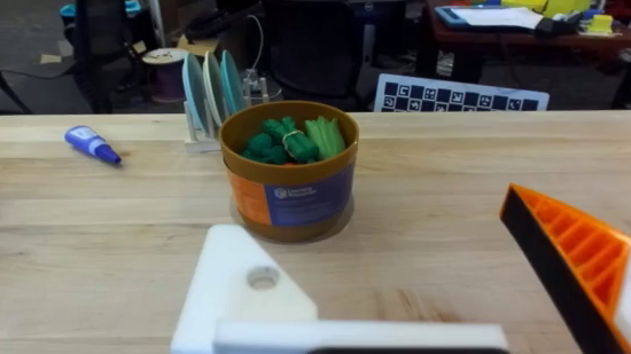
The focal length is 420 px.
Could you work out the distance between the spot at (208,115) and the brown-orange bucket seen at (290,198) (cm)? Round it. 21 centimeters
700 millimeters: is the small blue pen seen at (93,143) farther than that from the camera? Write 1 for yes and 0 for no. 0
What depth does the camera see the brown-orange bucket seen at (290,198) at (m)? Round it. 0.38 meters
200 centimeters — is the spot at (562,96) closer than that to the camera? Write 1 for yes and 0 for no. 0
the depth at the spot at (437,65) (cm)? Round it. 239 centimeters
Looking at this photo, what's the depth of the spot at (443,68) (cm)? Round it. 237 centimeters
